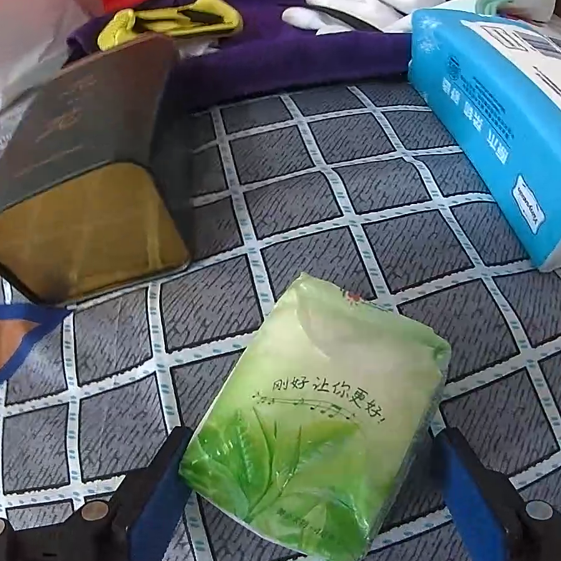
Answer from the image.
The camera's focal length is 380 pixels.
> How far into the scene is the purple towel, counting from the camera?
It's about 18.1 centimeters away.
> Check whether the green soft tissue pack at (317, 400) measures more than 4 centimeters from side to side. True or false?
true
> Depth to the green soft tissue pack at (317, 400), please.
Depth: 10.0 centimeters.
> Let me know the depth of the large blue tissue pack at (541, 150).
Depth: 11.3 centimeters.
> Nearer to camera: the open dark tin box, or the grey checked cloth?
Pretty sure it's the open dark tin box.
